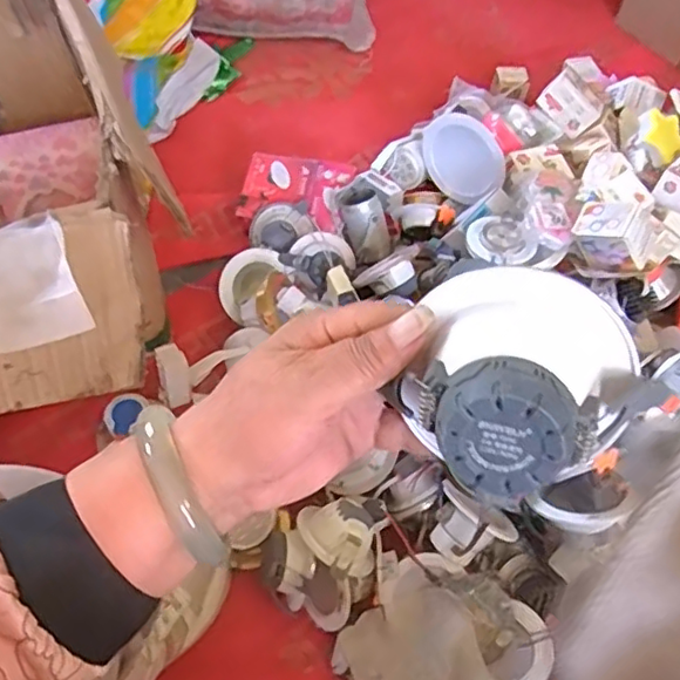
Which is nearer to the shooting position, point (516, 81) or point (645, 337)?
point (645, 337)

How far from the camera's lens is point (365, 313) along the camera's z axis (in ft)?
0.96

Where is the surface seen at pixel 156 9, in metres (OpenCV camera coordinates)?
(-0.309, -0.556, 1.158)

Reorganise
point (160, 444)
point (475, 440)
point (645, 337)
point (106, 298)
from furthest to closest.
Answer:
point (645, 337)
point (106, 298)
point (160, 444)
point (475, 440)

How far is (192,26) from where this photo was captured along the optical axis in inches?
47.48

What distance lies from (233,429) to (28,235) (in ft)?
1.32

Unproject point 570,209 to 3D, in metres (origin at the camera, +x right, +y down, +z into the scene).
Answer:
(0.290, -0.165, 0.867)

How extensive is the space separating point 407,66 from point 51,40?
65.7 cm

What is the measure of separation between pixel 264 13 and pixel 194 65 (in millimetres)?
175

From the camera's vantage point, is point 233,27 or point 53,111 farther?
point 233,27

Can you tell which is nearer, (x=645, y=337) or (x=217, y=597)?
(x=217, y=597)

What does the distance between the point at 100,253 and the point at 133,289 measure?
4.3 cm

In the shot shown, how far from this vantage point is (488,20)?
1.39 meters

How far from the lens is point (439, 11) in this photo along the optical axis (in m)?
1.37

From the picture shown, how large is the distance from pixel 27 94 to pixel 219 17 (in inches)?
16.63

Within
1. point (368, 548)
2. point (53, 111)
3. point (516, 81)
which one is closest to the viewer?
point (368, 548)

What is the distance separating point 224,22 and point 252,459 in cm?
113.6

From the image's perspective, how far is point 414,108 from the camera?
124.3 cm

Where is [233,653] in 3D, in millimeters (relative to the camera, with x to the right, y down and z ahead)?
(-116, 344, 753)

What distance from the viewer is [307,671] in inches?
29.12

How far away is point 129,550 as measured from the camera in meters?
0.27

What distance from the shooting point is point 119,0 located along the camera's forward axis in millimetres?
1147

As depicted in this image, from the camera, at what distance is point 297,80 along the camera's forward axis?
4.128ft
